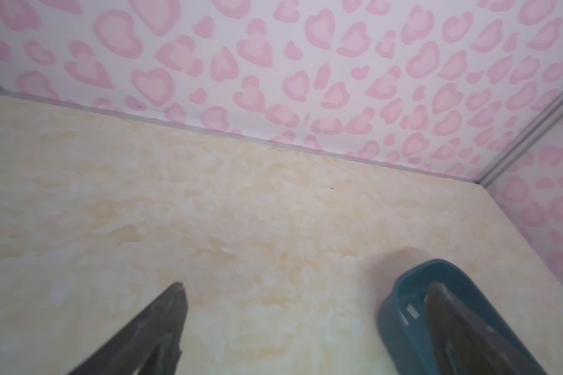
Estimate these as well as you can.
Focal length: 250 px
Right now, the blue tray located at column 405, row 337 is 27.3 centimeters from the gripper tips.
